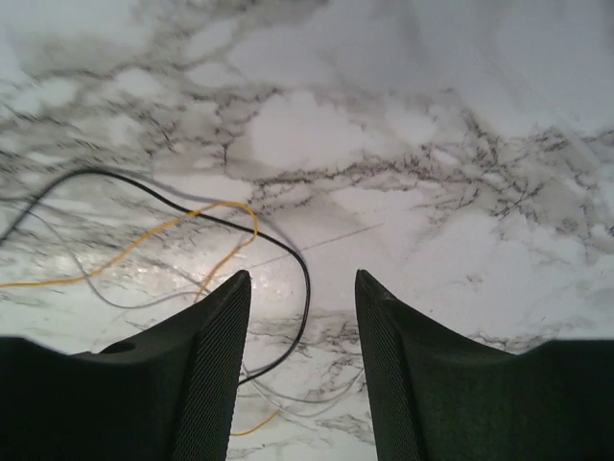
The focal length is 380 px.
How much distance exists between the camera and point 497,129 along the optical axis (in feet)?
0.73

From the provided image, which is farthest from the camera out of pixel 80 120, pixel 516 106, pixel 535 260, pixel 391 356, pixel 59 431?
pixel 535 260

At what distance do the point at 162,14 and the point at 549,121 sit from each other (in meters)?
0.22

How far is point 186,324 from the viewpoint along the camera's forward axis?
0.09 meters

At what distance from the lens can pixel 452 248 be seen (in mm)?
252

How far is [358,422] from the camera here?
30.9 cm

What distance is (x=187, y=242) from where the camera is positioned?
23.0cm

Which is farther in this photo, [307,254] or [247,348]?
[247,348]

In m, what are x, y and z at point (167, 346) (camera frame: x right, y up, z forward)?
(-0.027, -0.022, 0.073)

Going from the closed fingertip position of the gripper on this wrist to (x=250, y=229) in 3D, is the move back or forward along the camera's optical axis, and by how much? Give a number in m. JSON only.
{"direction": "forward", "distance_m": 0.082}

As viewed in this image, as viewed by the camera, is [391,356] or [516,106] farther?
[516,106]

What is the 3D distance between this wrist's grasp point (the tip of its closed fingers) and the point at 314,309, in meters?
0.12

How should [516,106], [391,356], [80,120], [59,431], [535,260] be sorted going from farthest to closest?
[535,260], [516,106], [80,120], [391,356], [59,431]

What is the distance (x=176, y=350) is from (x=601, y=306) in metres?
0.33

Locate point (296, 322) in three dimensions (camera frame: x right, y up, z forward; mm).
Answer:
(-8, -62, 262)

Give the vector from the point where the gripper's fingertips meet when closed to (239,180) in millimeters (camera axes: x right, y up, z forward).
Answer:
(-35, 48, 69)

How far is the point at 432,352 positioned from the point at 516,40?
0.681 feet

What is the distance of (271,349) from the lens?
0.27m

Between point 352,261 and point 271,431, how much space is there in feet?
0.53

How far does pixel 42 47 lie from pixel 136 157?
0.212 feet

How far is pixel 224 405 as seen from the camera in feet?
0.32

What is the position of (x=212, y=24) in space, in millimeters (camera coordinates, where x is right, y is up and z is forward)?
(-48, 103, 185)

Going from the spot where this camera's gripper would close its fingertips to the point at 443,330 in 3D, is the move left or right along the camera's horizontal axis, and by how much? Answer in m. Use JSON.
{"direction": "right", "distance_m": 0.037}

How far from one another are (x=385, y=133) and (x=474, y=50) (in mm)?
64

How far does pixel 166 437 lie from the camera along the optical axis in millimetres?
63

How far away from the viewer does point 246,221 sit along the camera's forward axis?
229 millimetres

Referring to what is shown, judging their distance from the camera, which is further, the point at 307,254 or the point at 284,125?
the point at 307,254
